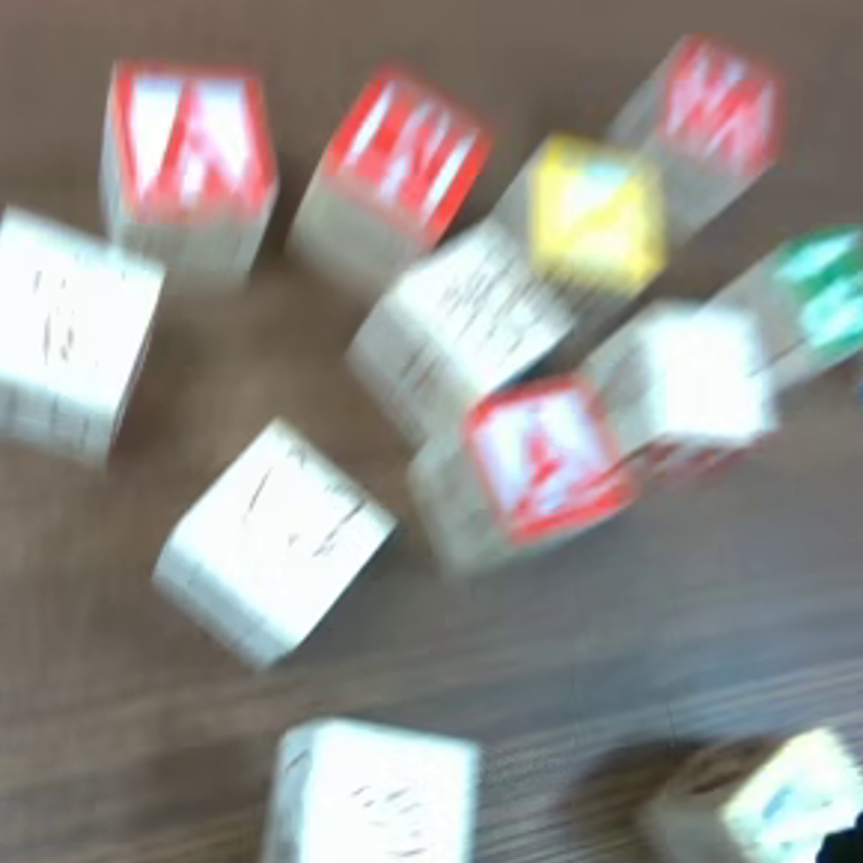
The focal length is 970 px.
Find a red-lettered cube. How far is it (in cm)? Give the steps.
Location: (403, 162)
Edge pixels: (325, 152), (447, 222)
Apparent size = √((447 - 325)² + (222 - 152)²) = 141 px
True size ≈ 2.9 cm
Distance = focal length × true size / apparent size = 970 × 2.9 / 141 = 20.0 cm
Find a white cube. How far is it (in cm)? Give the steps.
Location: (61, 302)
Edge pixels: (13, 435), (89, 235)
Apparent size = √((89 - 13)² + (435 - 235)²) = 214 px
True size ≈ 4.2 cm
Distance = focal length × true size / apparent size = 970 × 4.2 / 214 = 19.0 cm
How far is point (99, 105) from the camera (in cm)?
22.3
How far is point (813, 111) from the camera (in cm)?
30.4
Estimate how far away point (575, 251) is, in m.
0.22
